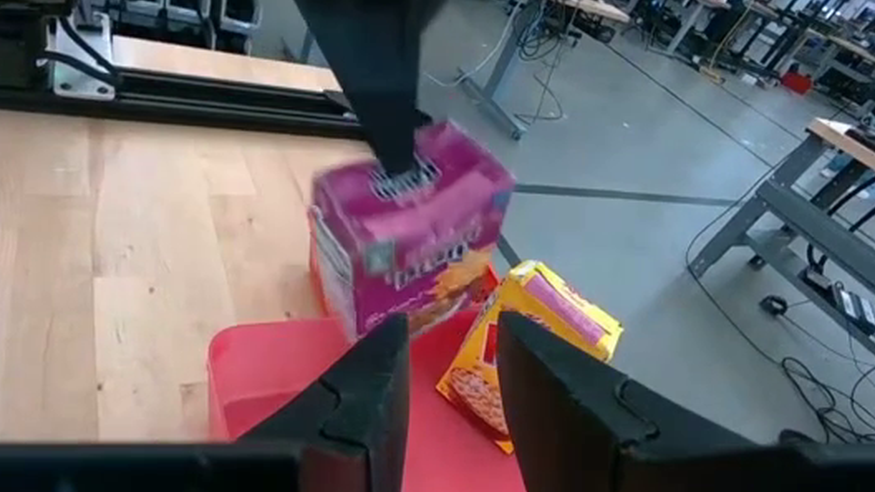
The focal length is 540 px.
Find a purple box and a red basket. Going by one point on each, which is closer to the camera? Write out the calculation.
Purple box: pixel (405, 231), depth ≈ 20.0 cm
Red basket: pixel (269, 356), depth ≈ 33.9 cm
Compare the depths: 20.0 < 33.9
Closer: purple box
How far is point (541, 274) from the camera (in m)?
0.350
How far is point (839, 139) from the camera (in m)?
1.915
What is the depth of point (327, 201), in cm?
20.7
